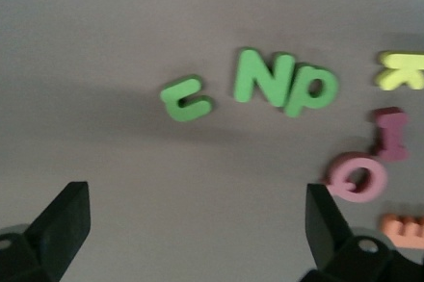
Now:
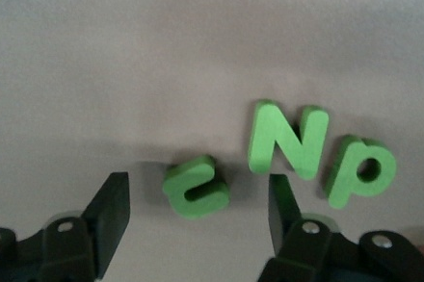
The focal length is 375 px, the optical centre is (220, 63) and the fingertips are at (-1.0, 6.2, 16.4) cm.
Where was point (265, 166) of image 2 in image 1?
[246, 97]
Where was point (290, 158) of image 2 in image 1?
[265, 91]
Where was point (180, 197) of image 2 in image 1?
[174, 104]
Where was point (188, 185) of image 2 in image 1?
[180, 95]
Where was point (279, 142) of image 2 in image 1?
[258, 79]
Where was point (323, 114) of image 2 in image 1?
[290, 57]
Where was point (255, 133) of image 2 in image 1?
[239, 72]
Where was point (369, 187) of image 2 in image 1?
[316, 101]
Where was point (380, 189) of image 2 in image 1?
[324, 103]
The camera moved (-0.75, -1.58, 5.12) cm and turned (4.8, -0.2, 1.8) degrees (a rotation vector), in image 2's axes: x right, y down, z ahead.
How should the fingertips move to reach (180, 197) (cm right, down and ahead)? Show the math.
In image 1: (174, 104)
Lens distortion: small
With the camera's turn undone = (174, 104) rotated by (-4.8, 0.2, -1.8) degrees = (177, 138)
Shift in y = 138 - 197 = -59 px
Pixels from centre = 138 - 63 = 75 px
Depth = (focal length * move down - pixels from centre * move ahead) / shift = (375 * (-1.58) - 75 * 5.12) / (-59) = (-592.5 - 384) / (-59) = -976.5 / (-59) = 16.6 cm
Right of the camera = (x - centre x) * depth / focal length = (180 - 220) * 16.6 / 375 = -1.8 cm
Down from the camera = (y - centre y) * depth / focal length = (197 - 63) * 16.6 / 375 = 5.9 cm
Offset = (right, down, depth) - fingertips = (-1.8, 5.9, 16.6) - (-1.0, 6.2, 16.4) = (-0.8, -0.3, 0.2) cm
Between the fingers? yes
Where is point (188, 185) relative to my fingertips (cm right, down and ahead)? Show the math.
In image 1: (180, 95)
Lens distortion: small
With the camera's turn undone = (180, 95) rotated by (-4.8, 0.2, -1.8) degrees = (182, 128)
Shift in y = 128 - 185 = -57 px
Pixels from centre = 128 - 63 = 65 px
Depth = (focal length * move down - pixels from centre * move ahead) / shift = (375 * (-1.58) - 65 * 5.12) / (-57) = (-592.5 - 332.8) / (-57) = -925.3 / (-57) = 16.2 cm
Right of the camera = (x - centre x) * depth / focal length = (188 - 220) * 16.2 / 375 = -1.4 cm
Down from the camera = (y - centre y) * depth / focal length = (185 - 63) * 16.2 / 375 = 5.3 cm
Offset = (right, down, depth) - fingertips = (-1.4, 5.3, 16.2) - (-1.0, 6.2, 16.4) = (-0.4, -0.9, -0.2) cm
Between the fingers? yes
